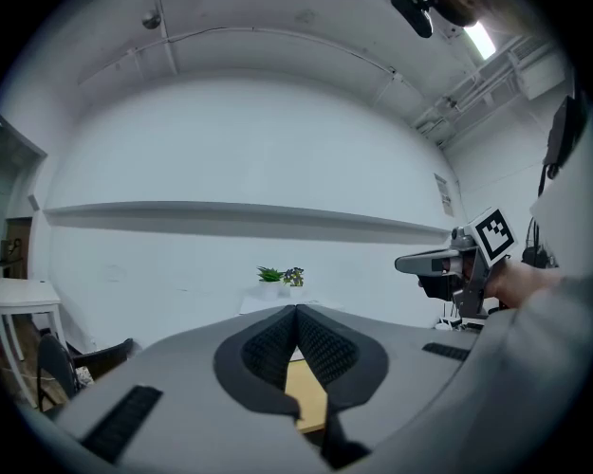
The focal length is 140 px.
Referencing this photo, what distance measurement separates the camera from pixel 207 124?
0.744 metres

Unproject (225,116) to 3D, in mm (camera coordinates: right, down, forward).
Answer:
(-513, -880, 786)

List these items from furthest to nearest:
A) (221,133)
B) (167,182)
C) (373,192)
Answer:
1. (373,192)
2. (221,133)
3. (167,182)

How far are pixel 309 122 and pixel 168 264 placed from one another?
1.428 metres

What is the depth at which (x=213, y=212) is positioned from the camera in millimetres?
827

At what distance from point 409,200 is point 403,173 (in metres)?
0.300

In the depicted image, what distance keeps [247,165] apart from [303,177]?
1.127 ft

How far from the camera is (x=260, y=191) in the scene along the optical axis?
758 mm

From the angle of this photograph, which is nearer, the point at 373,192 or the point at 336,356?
the point at 336,356

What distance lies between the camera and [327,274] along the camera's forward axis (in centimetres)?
94.7

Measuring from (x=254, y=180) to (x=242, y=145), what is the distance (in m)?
0.279

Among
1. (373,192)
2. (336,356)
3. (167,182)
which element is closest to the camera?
(336,356)

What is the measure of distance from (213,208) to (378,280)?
4.271 feet

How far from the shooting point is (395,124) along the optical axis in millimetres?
1350

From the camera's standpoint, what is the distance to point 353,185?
926 mm

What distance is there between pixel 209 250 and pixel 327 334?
35.54 inches

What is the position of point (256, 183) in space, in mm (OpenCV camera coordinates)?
(-224, -303, 761)

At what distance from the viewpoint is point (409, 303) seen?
112.1cm

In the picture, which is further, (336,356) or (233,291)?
(233,291)

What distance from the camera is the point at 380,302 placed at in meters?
1.030

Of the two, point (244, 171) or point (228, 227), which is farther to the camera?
point (228, 227)

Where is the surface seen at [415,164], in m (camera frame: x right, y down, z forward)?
(1.361, -0.831, 1.262)

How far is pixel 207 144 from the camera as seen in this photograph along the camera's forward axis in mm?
724
